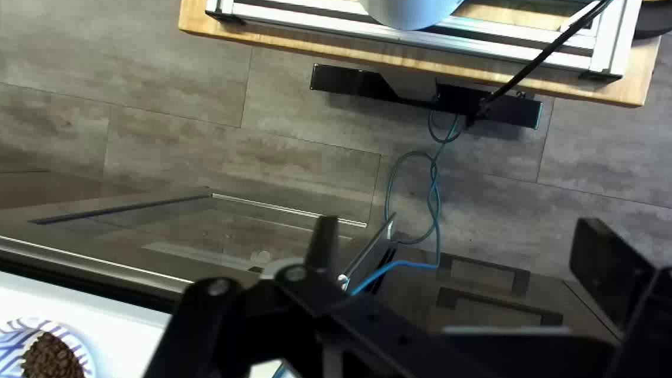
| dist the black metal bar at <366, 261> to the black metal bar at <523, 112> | 0.608 meters |
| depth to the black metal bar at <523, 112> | 1.168 meters |
